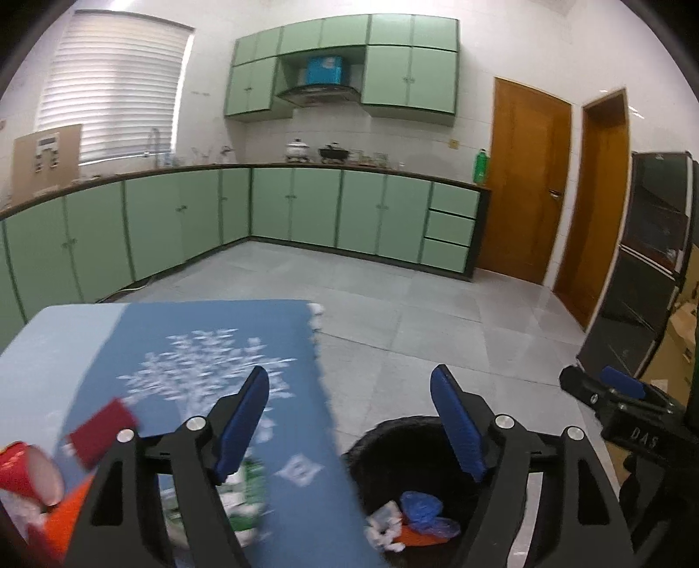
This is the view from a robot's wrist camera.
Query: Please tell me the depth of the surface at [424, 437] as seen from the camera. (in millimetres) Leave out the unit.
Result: 468
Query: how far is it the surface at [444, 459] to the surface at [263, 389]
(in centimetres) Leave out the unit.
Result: 53
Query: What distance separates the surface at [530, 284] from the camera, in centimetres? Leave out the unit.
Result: 222
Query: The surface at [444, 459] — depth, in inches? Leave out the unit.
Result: 18
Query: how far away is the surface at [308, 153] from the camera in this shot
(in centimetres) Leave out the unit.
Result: 245
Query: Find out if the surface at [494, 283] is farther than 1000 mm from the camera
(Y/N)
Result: Y
